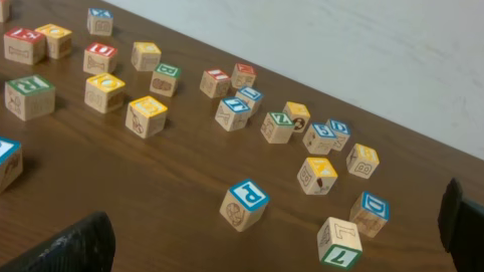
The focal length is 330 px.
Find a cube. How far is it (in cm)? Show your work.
Pixel: (29, 95)
Endpoints: (25, 78), (35, 117)
Size in the image = sqrt((35 - 25)^2 + (117 - 78)^2) = 40 px
Real size ≈ 3.8 cm
Depth = focal length * real size / size in the image = 330 * 3.8 / 40 = 31.4 cm
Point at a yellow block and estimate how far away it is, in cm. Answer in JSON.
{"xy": [148, 105], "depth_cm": 34.8}
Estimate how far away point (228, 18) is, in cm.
59.4
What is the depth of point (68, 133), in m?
0.317
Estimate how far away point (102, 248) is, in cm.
8.7
